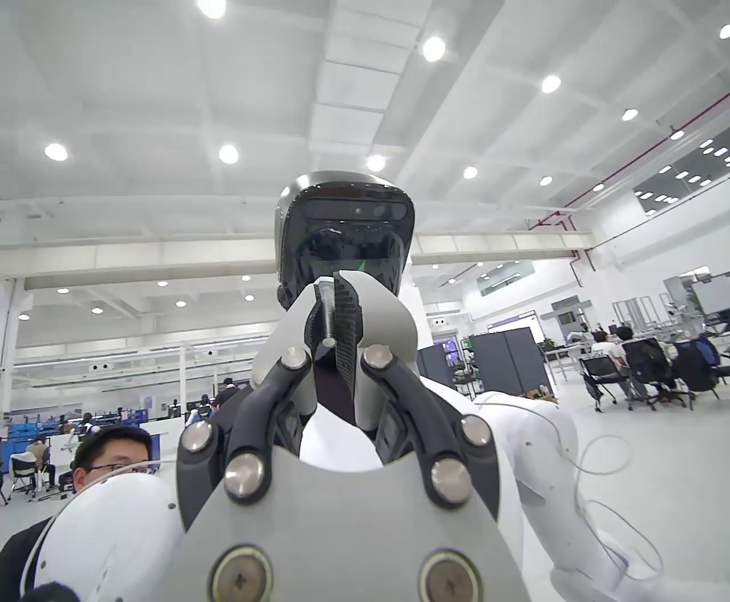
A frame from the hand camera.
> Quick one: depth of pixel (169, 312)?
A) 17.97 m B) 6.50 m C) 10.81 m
B
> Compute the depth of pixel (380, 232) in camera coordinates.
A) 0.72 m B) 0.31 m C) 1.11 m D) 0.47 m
B
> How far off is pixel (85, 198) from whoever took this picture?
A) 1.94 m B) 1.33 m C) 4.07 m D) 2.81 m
C
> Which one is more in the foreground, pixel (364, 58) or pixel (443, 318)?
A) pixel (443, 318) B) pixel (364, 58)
B
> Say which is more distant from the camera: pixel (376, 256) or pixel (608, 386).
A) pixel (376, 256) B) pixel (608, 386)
B
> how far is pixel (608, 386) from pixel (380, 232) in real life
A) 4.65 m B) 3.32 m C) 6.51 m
A
